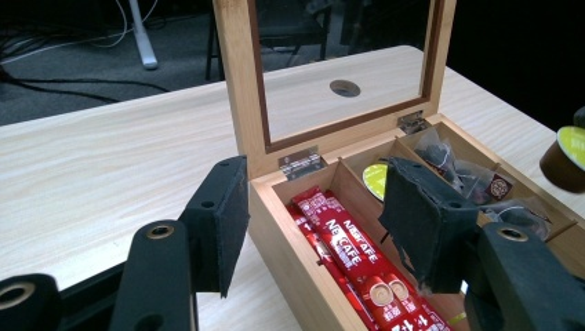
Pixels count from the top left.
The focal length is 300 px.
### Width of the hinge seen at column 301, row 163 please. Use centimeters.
about 1.9 cm

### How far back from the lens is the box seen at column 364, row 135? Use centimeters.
about 27.6 cm

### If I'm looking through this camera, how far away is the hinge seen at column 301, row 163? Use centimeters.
about 24.7 cm

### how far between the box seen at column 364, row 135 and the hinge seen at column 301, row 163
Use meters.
about 0.071 m

